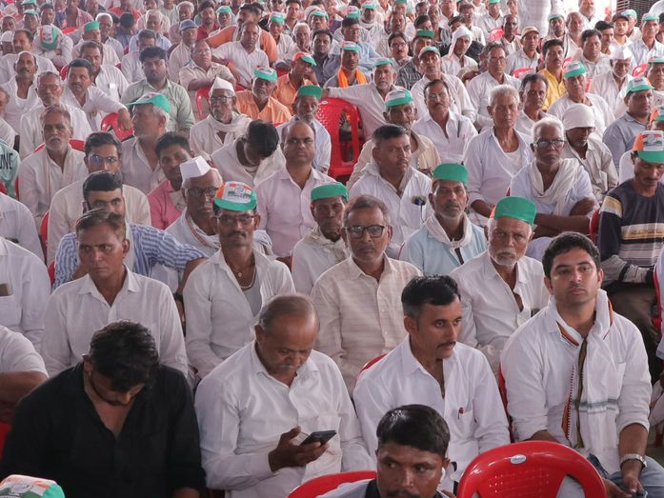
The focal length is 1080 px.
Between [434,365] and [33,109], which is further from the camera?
[33,109]

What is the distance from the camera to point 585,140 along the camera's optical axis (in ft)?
27.0

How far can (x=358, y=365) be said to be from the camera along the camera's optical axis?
16.8 ft

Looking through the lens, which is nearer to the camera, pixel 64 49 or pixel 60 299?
pixel 60 299

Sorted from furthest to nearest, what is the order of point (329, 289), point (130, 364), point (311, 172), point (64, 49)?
1. point (64, 49)
2. point (311, 172)
3. point (329, 289)
4. point (130, 364)

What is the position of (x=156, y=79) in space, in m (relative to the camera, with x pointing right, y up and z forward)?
(-1.72, 1.66, 10.83)

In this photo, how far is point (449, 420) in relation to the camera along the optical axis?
414 centimetres

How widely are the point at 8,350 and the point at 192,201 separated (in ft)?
6.59

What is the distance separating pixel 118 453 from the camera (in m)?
3.76

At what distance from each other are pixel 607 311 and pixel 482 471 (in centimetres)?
121

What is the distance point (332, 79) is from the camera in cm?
1314

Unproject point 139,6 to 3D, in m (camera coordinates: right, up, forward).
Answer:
(-3.72, 4.68, 21.39)

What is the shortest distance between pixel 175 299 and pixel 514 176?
10.2 feet

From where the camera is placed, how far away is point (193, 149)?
860 centimetres

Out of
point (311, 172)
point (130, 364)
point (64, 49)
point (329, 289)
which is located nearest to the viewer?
point (130, 364)

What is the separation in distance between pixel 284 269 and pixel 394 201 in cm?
191

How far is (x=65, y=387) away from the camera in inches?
150

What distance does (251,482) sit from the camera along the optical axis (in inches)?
156

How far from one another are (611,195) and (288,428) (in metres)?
3.22

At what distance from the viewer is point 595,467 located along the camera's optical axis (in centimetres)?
416

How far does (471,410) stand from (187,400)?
3.69 ft

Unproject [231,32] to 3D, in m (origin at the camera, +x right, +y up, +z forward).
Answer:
(-1.37, 2.94, 15.04)
